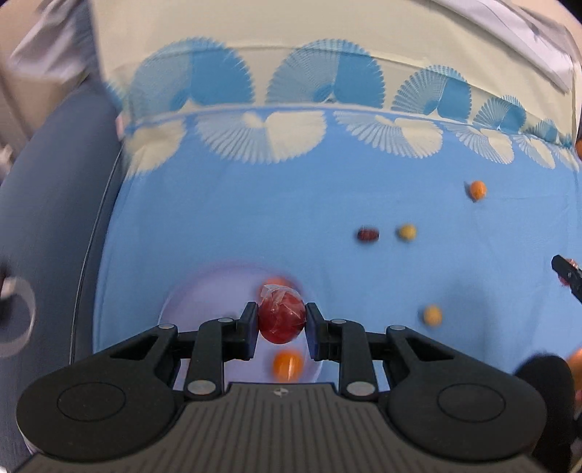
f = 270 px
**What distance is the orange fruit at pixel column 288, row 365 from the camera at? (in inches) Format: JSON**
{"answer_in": 10.6}

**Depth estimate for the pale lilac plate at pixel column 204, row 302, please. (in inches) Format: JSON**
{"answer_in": 12.8}

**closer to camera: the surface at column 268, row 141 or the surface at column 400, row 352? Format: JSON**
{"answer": "surface at column 400, row 352"}

